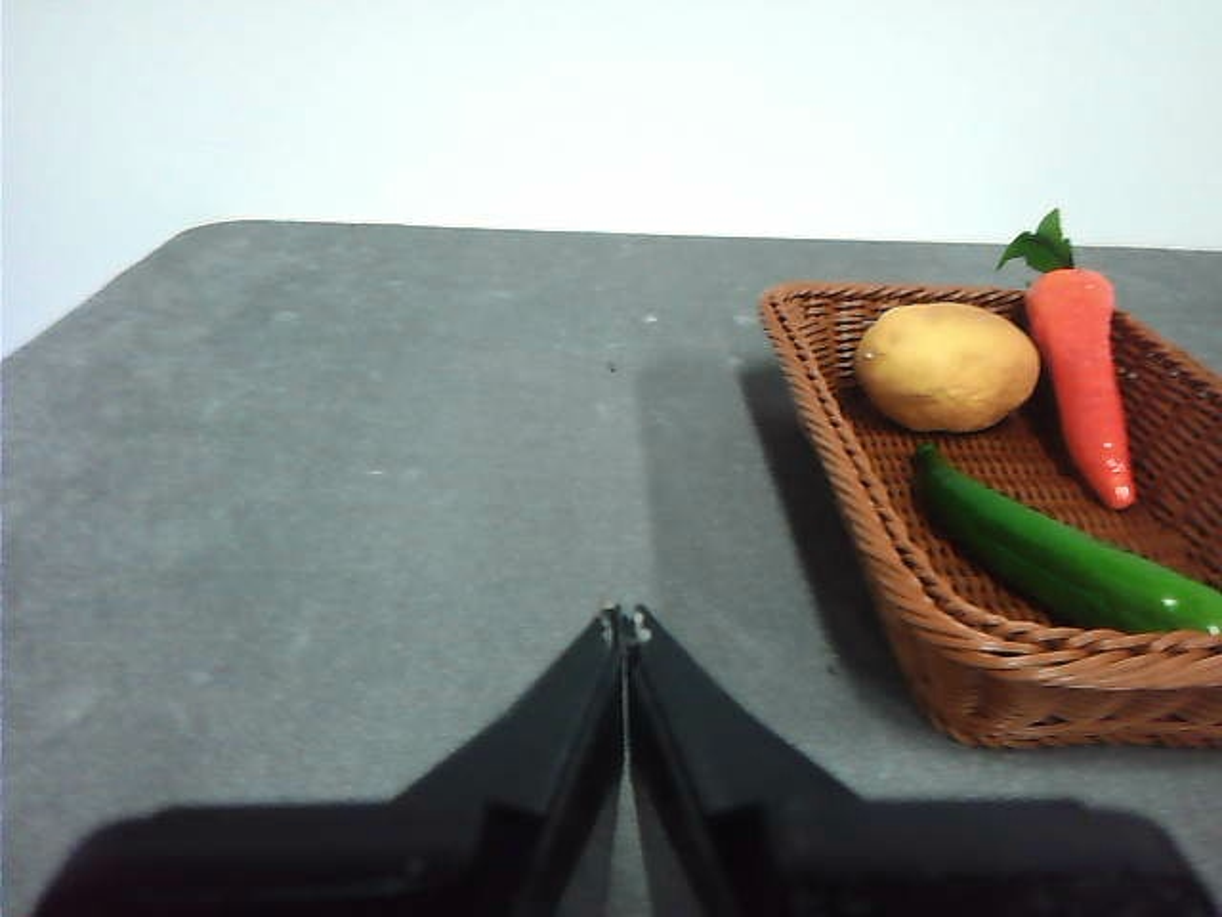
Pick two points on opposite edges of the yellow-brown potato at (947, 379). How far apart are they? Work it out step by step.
True size ≈ 6.2 cm
Opposite edges: (947, 302), (947, 432)
Size in the image = 432 - 302 = 130 px
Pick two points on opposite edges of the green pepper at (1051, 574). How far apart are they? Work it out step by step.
True size ≈ 3.0 cm
Opposite edges: (1037, 603), (1075, 528)
Size in the image = √((1075 - 1037)² + (603 - 528)²) = 84 px
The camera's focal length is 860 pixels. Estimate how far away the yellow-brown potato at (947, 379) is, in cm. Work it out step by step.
Distance from the camera = focal length · true size / size in the image = 860 · 6.2 / 130 = 41.0 cm
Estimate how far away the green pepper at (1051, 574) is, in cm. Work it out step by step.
Distance from the camera = focal length · true size / size in the image = 860 · 3.0 / 84 = 30.7 cm
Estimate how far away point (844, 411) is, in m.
0.450
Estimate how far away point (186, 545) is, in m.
0.339
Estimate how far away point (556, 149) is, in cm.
69.2
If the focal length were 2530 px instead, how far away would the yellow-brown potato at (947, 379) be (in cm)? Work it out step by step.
Distance from the camera = focal length · true size / size in the image = 2530 · 6.2 / 130 = 120.7 cm
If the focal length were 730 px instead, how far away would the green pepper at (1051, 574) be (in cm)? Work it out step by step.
Distance from the camera = focal length · true size / size in the image = 730 · 3.0 / 84 = 26.1 cm
